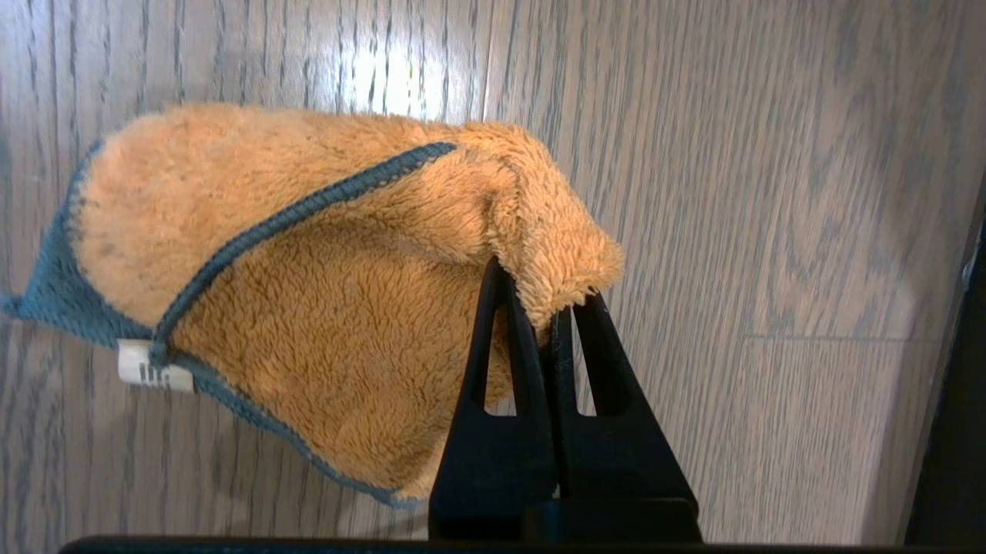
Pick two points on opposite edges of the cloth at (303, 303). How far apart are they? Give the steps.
Actual size ≈ 11.0 cm
Edges: (248, 420), (392, 116)
Size in the image = √((392 - 248)² + (420 - 116)²) = 336 px
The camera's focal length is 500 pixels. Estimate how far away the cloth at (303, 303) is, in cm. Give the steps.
Depth = focal length × actual size / size in the image = 500 × 11.0 / 336 = 16.4 cm
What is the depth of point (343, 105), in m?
0.179
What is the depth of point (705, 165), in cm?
22.5
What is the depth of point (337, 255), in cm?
15.3
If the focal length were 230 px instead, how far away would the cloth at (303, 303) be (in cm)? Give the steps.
Depth = focal length × actual size / size in the image = 230 × 11.0 / 336 = 7.5 cm
